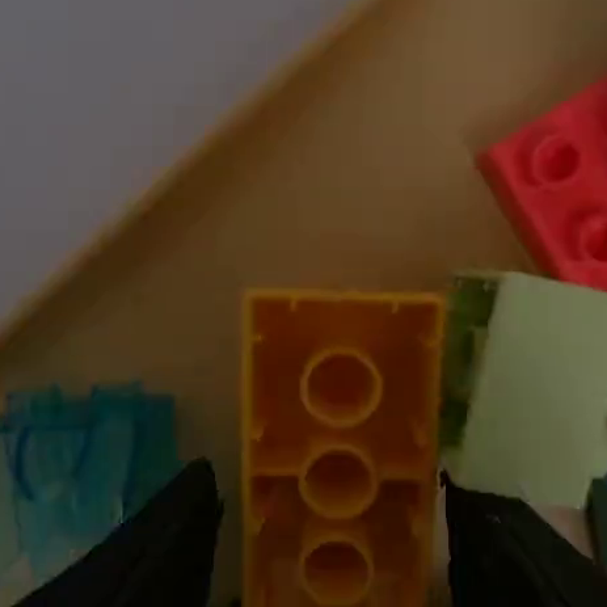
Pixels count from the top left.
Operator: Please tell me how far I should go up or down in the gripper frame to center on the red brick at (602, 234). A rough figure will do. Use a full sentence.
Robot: The TCP, moving up or down in the end effector's frame to center on the red brick at (602, 234), needs to go 4 cm up.
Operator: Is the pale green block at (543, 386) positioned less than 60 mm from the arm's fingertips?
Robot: yep
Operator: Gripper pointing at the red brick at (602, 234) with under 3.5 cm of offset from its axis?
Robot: nope
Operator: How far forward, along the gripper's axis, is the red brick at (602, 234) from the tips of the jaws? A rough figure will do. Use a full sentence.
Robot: The along-axis distance from the fingertips to the red brick at (602, 234) works out to 2 cm.
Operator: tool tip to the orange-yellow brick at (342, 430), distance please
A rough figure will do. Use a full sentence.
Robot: The orange-yellow brick at (342, 430) is located 2 cm from the end effector's fingertips.
